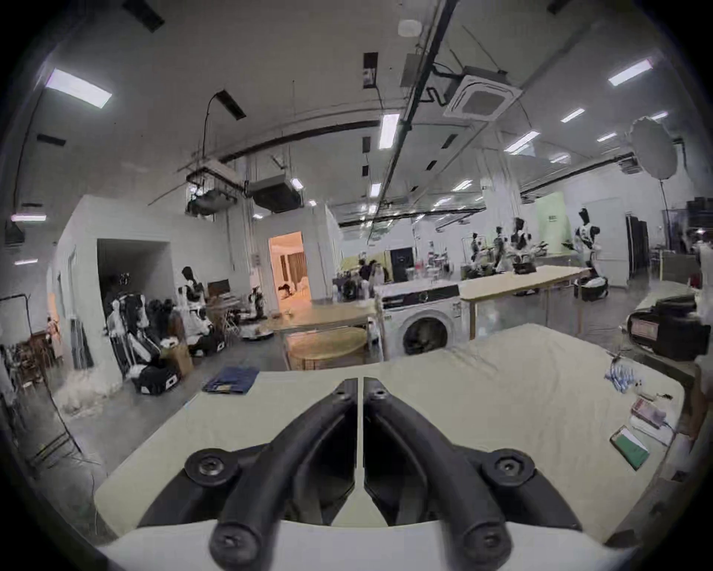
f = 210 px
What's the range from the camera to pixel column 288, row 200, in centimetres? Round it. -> 537 cm
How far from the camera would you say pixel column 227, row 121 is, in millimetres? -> 3508 mm
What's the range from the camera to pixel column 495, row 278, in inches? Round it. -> 75 in
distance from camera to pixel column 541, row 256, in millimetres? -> 3428 mm
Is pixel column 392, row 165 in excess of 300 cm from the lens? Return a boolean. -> true
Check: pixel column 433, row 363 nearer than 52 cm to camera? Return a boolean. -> false
